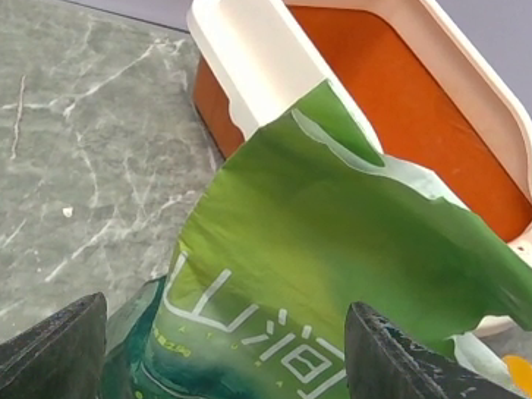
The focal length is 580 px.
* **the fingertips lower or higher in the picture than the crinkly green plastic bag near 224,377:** Higher.
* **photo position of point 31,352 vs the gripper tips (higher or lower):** Lower.
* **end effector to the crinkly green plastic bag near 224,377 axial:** 4.6 cm.
